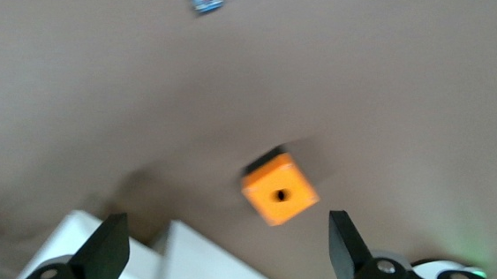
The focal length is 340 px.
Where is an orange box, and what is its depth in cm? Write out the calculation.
Location: (280, 187)
Endpoints: (261, 164), (294, 216)
Span in the image = sqrt((294 - 261)^2 + (216 - 164)^2) = 62 px
True span ≈ 9.0 cm
Depth = focal length * true span / span in the image = 340 * 9.0 / 62 = 49.4 cm
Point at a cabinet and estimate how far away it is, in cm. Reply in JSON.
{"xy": [204, 270], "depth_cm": 49.4}
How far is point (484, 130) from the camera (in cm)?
55.2
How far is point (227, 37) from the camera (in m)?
0.476
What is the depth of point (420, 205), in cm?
58.6
